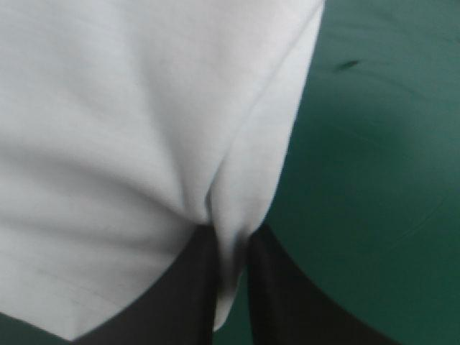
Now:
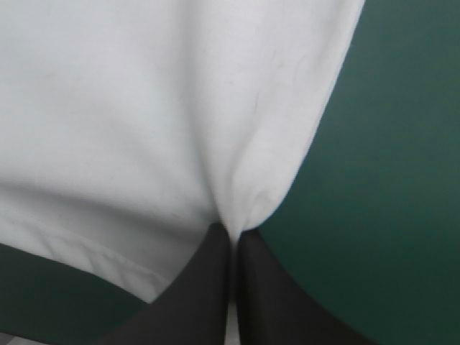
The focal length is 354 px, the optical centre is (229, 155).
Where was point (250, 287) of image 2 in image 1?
on the gripper
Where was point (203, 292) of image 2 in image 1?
on the gripper
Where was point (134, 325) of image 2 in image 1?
on the gripper
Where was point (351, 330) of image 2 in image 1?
on the gripper
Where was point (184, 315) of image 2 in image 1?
on the gripper
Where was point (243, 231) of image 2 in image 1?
on the gripper
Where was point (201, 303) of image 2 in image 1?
on the gripper
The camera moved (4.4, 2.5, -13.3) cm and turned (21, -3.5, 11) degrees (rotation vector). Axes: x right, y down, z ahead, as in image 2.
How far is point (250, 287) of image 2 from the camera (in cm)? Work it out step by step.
In image 1: it moves with the camera, so can't triangulate
Depth by eye ≈ 8.3 cm
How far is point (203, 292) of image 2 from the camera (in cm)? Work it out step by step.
In image 1: it moves with the camera, so can't triangulate
Depth by eye ≈ 7.8 cm
